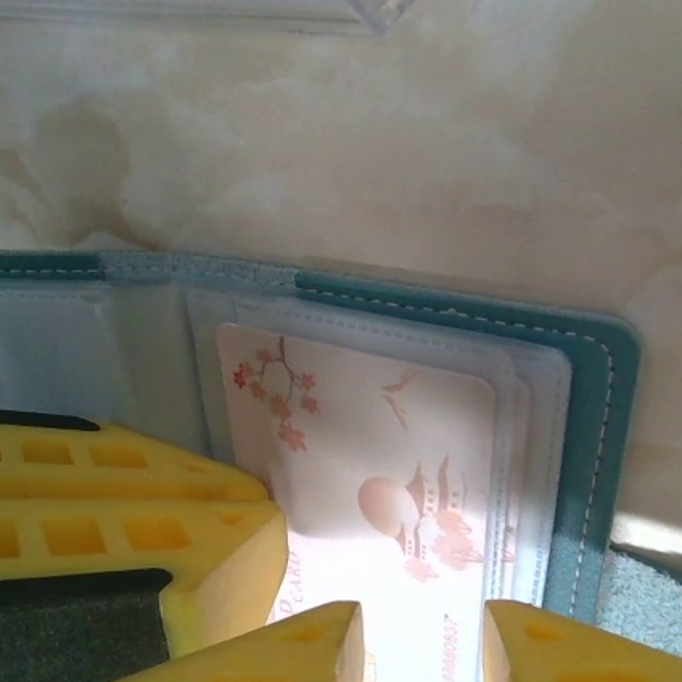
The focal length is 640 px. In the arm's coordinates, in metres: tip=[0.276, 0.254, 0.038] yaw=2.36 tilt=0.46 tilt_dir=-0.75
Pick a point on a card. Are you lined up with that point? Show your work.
Card: at (372, 447)
Going straight down, the gripper lands at: (474, 549)
Gap right in the picture ≈ -0.020 m
Gap up in the picture ≈ 0.016 m
Picture right, in the arm's axes = (cos(yaw), sin(yaw)) = (cos(2.36), sin(2.36)) = (-0.710, 0.704)
Picture up, in the arm's axes = (-sin(yaw), cos(yaw)) = (-0.704, -0.710)
Move = gap right · picture right + gap up · picture up = -0.020 · (-0.710, 0.704) + 0.016 · (-0.704, -0.710) = (0.003, -0.025) m
Target = tip + move = (0.276, 0.254) + (0.003, -0.025) = (0.279, 0.229) m
Distance to move = √(0.003² + (-0.025)²) = 0.025 m
Lined up (within 0.02 m)? 0.025 ≥ 0.02, so no
